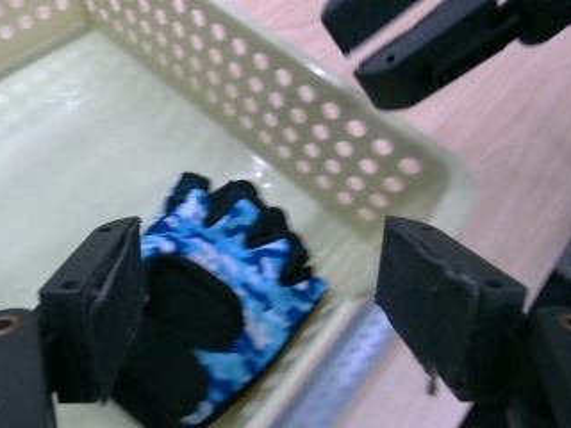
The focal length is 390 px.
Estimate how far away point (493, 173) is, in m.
0.266
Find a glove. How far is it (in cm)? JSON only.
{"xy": [234, 289], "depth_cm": 19.2}
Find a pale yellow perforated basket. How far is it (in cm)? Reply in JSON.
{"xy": [40, 107], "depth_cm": 25.8}
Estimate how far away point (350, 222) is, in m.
0.231
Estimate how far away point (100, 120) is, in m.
0.259
